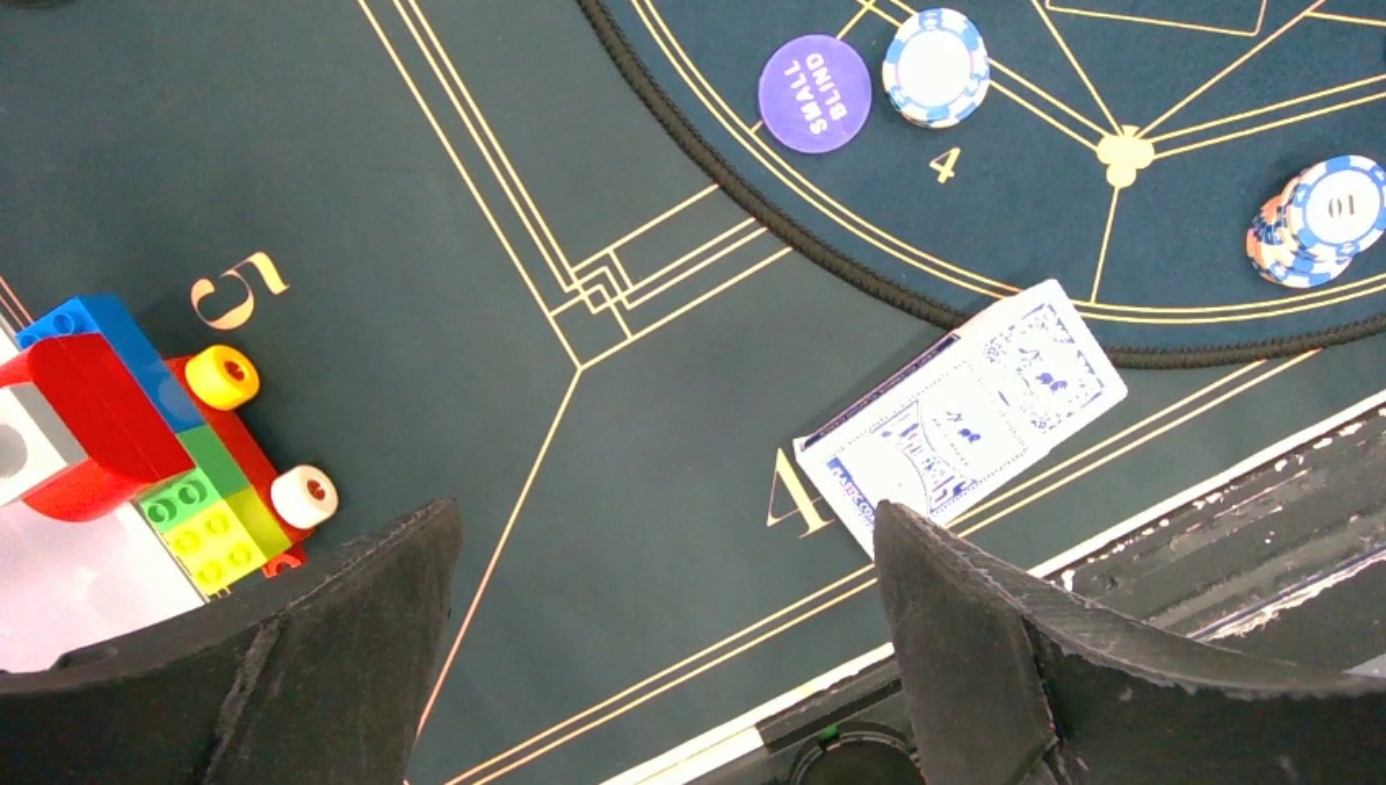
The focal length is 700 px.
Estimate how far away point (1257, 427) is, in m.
0.322
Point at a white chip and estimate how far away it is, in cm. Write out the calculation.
Pixel: (937, 66)
Endpoints: (883, 68), (989, 68)
Size in the image = 989 - 883 = 106 px
Physical size: about 4.2 cm
Depth = focal length * physical size / size in the image = 700 * 4.2 / 106 = 27.7 cm
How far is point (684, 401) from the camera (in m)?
0.324
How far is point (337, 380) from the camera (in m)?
0.325
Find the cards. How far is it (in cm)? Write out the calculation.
Pixel: (965, 417)
Endpoints: (832, 509), (1090, 330)
Size in the image = sqrt((1090 - 832)^2 + (509 - 330)^2) = 314 px
Physical size: about 13.3 cm
Depth = focal length * physical size / size in the image = 700 * 13.3 / 314 = 29.6 cm
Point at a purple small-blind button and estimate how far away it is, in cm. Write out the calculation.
Pixel: (813, 94)
Endpoints: (759, 94), (871, 94)
Size in the image = 871 - 759 = 112 px
Physical size: about 4.7 cm
Depth = focal length * physical size / size in the image = 700 * 4.7 / 112 = 29.4 cm
